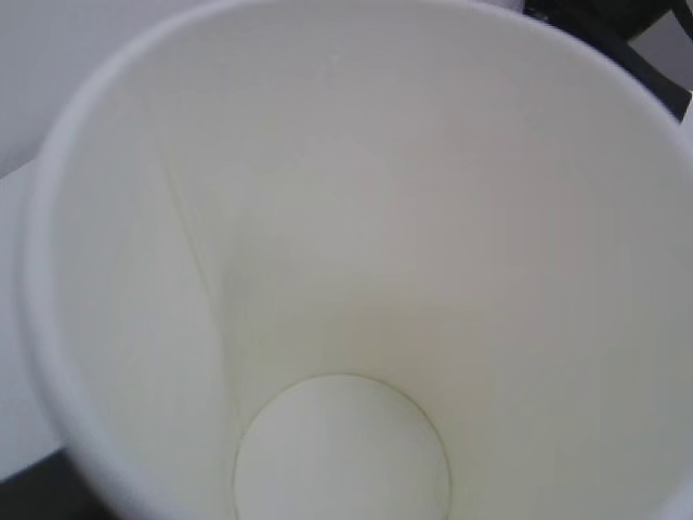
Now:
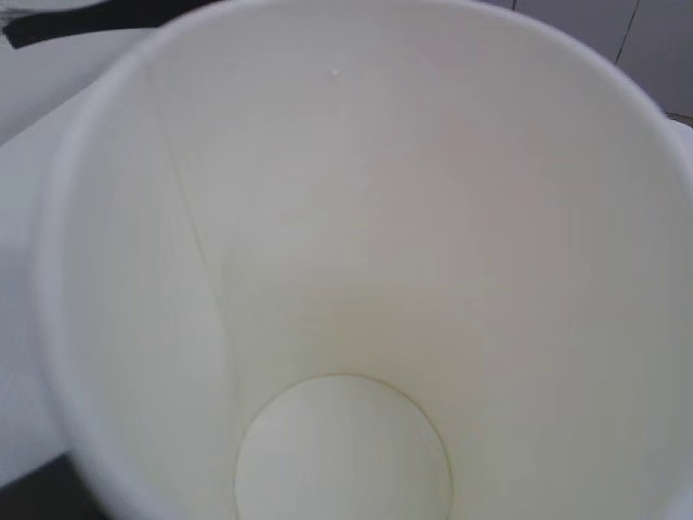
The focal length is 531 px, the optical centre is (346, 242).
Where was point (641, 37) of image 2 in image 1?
out of view
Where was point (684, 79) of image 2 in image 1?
out of view
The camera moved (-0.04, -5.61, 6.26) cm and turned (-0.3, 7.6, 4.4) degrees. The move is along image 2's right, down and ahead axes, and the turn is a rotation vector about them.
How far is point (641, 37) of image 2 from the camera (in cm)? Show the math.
Same point in image 1: out of view, so can't triangulate
Depth by eye ≈ 194.8 cm
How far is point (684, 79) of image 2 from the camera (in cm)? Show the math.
Same point in image 1: out of view, so can't triangulate
Depth by eye ≈ 195.4 cm
